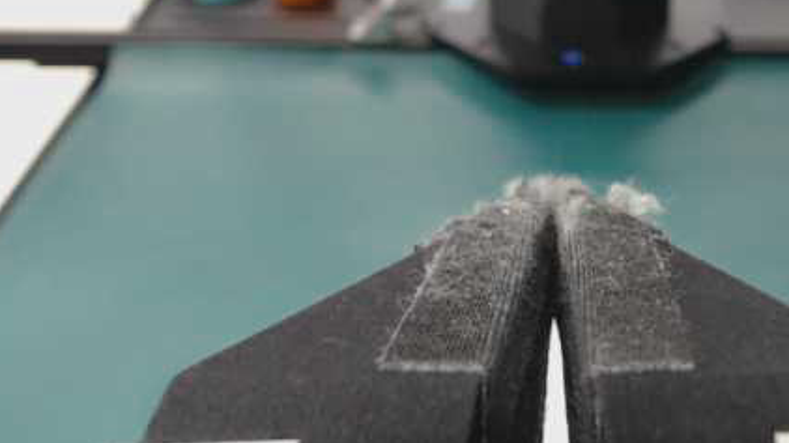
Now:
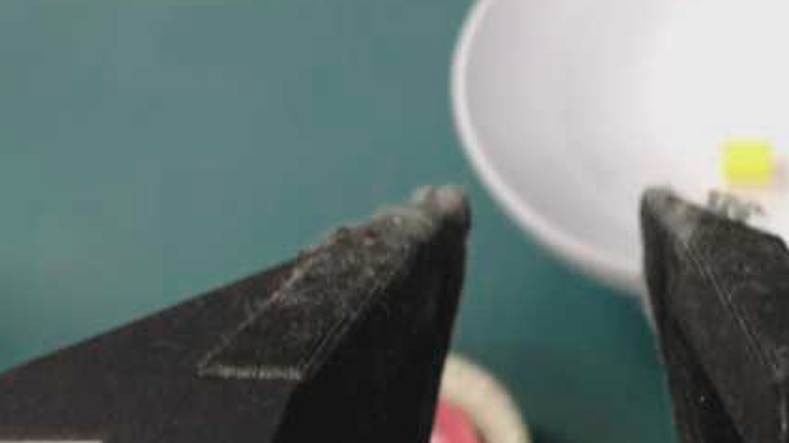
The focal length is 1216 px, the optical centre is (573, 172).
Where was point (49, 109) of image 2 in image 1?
out of view
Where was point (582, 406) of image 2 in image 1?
out of view
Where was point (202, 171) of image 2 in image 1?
out of view
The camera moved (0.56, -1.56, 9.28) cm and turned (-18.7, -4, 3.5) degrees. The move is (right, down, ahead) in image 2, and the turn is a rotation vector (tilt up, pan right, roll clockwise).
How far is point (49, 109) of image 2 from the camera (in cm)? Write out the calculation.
Match in image 1: out of view, so can't triangulate
Depth by eye ≈ 43.8 cm
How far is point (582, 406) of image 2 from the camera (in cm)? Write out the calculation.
Match in image 1: out of view, so can't triangulate
Depth by eye ≈ 34.3 cm
